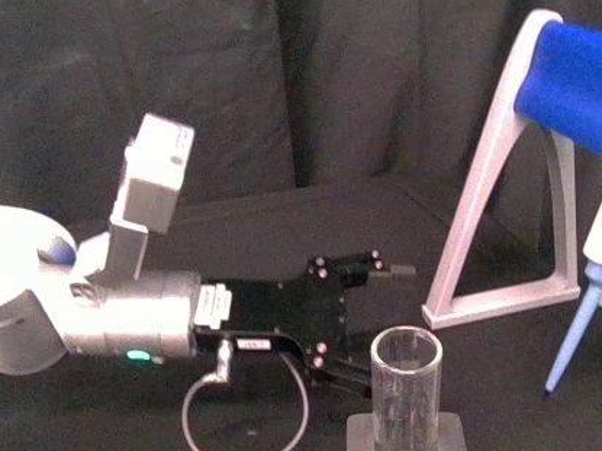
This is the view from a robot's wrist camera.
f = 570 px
So how far away from us is pixel (389, 347) in this picture? Round it. Tell me briefly. -> About 0.14 m from the camera.
Give me the range from the camera to pixel (467, 203). Round it. Tell me briefly. -> Pixel (467, 203) sits about 0.49 m away.
Identify the one closer to the camera: pixel (473, 145) or pixel (335, 271). Tell me briefly. -> The closer one is pixel (335, 271).
How distant is pixel (467, 203) from pixel (473, 145)? Round it. Tell me briefly. -> My estimate is 0.37 m.
How far does the camera sit from pixel (521, 319)? Round it. Tell me briefly. -> The camera is 0.54 m from pixel (521, 319).
